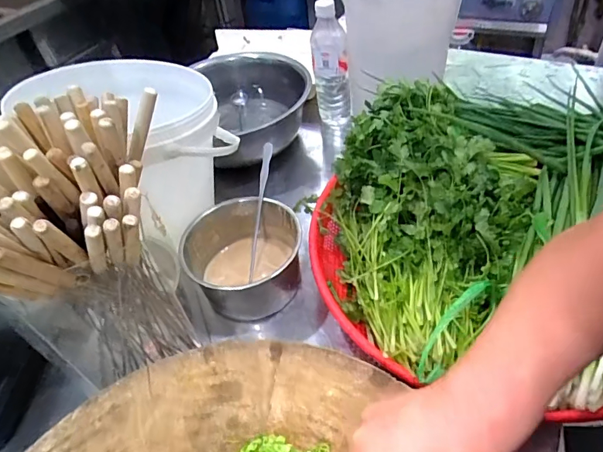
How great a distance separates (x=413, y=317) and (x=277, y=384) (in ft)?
0.555

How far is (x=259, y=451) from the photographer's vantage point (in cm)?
36.7

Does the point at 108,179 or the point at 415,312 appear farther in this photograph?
the point at 415,312

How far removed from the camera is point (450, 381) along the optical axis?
0.271m

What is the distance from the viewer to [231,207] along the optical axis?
0.610 metres

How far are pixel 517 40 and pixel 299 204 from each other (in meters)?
1.277

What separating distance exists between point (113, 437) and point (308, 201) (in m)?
0.369

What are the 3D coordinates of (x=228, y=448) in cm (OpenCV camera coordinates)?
(-6.2, 18.9, 38.7)

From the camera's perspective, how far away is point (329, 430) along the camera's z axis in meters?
0.384

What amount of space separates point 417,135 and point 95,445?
0.498 m

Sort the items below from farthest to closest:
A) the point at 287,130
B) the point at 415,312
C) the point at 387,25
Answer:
the point at 287,130 > the point at 387,25 > the point at 415,312

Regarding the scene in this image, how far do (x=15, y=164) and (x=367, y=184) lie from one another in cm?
41.9

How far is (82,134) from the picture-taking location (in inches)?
13.21

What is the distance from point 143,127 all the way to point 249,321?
0.975 feet

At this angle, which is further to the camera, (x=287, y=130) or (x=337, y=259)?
(x=287, y=130)

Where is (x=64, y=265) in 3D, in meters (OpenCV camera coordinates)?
(-0.184, 0.030, 0.357)

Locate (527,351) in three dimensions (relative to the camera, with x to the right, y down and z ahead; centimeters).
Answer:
(13.6, 7.5, 26.5)

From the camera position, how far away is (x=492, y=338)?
0.280m

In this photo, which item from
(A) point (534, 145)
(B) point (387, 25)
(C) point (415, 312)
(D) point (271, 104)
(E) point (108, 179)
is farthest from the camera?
(D) point (271, 104)

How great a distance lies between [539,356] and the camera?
0.261 m

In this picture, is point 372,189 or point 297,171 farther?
point 297,171

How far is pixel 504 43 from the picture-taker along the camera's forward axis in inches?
58.43

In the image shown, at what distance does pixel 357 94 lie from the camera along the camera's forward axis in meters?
0.726
